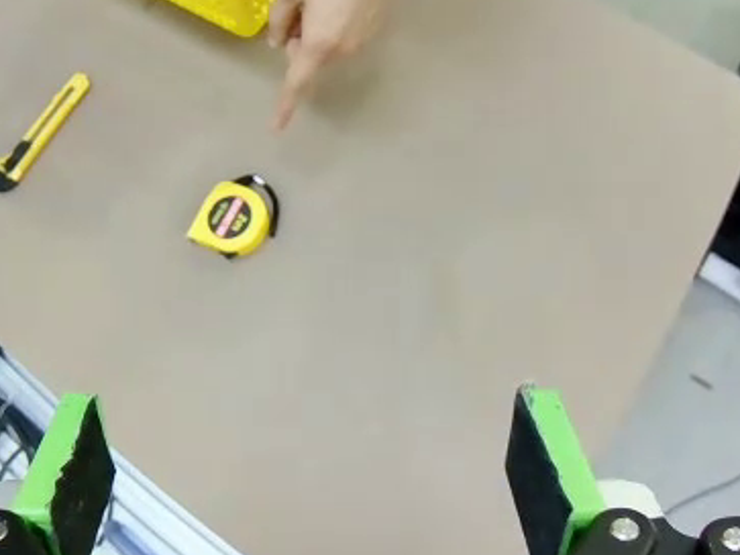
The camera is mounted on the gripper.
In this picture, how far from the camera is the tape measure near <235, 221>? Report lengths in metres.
approximately 0.616 metres

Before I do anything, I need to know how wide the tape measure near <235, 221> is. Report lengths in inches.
approximately 2.6 inches

